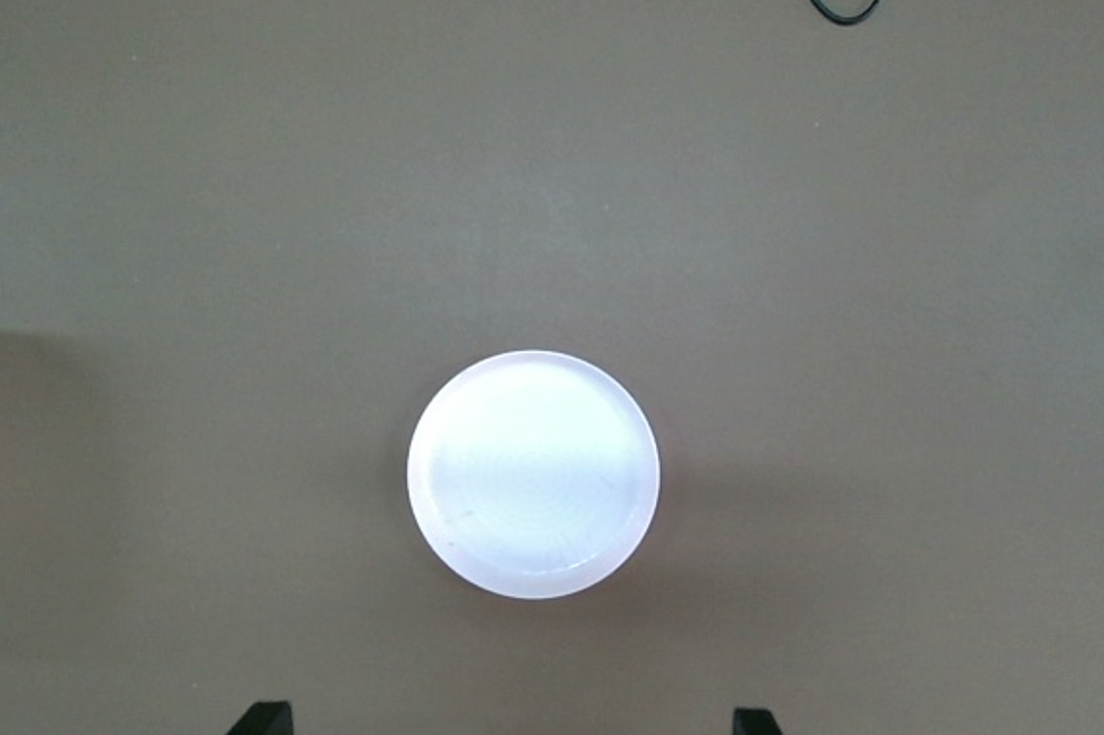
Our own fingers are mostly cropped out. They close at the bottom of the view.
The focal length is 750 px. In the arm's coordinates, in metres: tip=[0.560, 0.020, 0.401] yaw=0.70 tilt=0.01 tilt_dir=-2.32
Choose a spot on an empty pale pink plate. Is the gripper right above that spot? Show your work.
Empty pale pink plate: at (535, 475)
Going straight down, the gripper lands at: (556, 472)
Gap right in the picture ≈ -0.015 m
Gap up in the picture ≈ -0.003 m
Picture right, in the arm's axes = (cos(yaw), sin(yaw)) = (cos(0.70), sin(0.70)) = (0.765, 0.644)
Picture up, in the arm's axes = (-sin(yaw), cos(yaw)) = (-0.644, 0.765)
Move = gap right * picture right + gap up * picture up = -0.015 * (0.765, 0.644) + (-0.003) * (-0.644, 0.765) = (-0.010, -0.012) m
Goal = tip + move = (0.560, 0.020) + (-0.010, -0.012) = (0.550, 0.008) m
Distance to move = sqrt((-0.010)^2 + (-0.012)^2) = 0.016 m
Lined up (within 0.02 m)? 0.016 < 0.02, so yes
